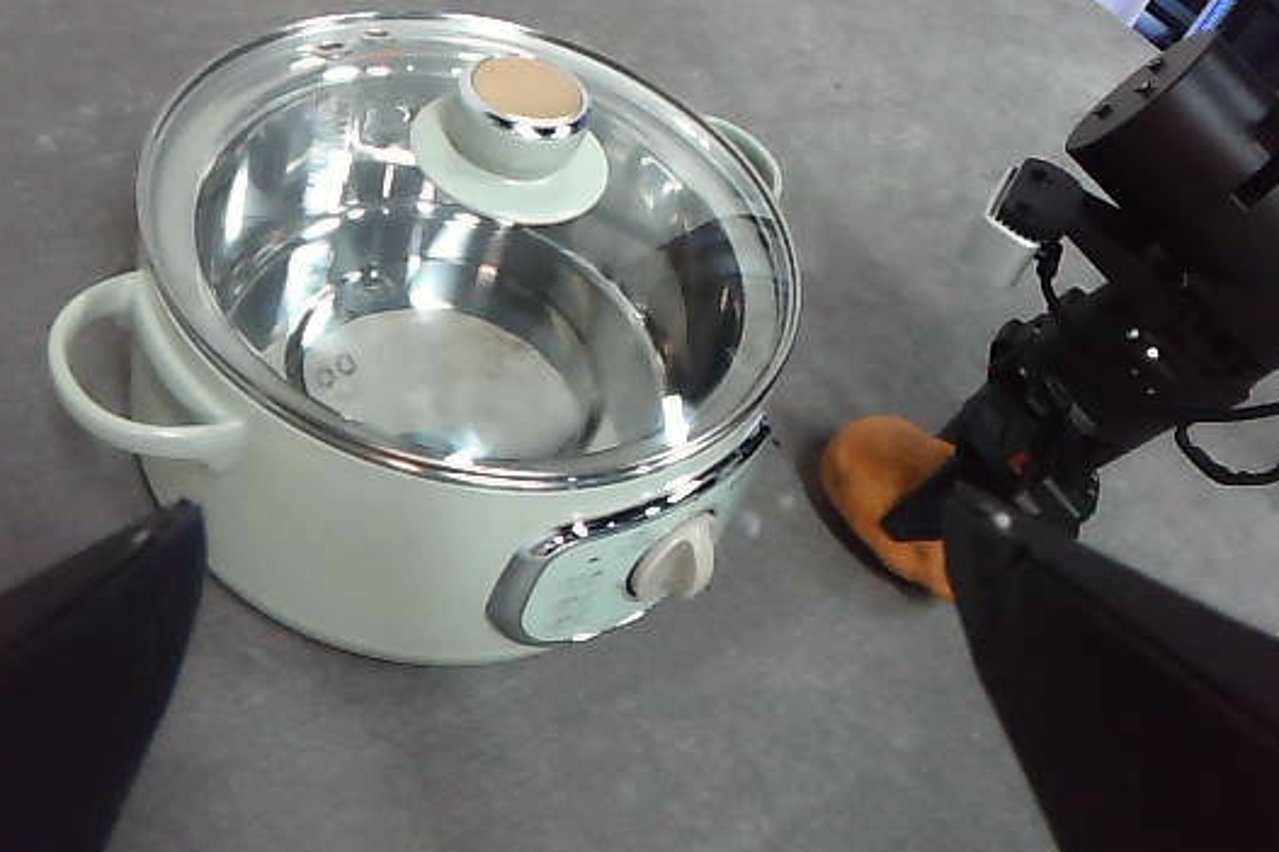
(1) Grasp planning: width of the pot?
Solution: about 22.8 cm
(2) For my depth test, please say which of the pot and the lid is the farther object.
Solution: the lid
